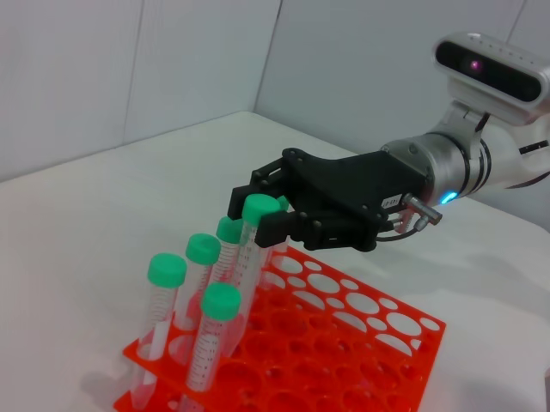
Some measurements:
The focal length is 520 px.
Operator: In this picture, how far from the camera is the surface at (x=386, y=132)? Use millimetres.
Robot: 934
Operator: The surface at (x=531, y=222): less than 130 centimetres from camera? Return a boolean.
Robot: True
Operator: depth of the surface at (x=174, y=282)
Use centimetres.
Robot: 28.1
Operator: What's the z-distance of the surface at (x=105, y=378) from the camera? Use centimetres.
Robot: 35.2
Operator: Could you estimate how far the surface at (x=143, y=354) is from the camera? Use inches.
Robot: 11.9
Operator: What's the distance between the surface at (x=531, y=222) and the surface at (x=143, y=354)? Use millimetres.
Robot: 781
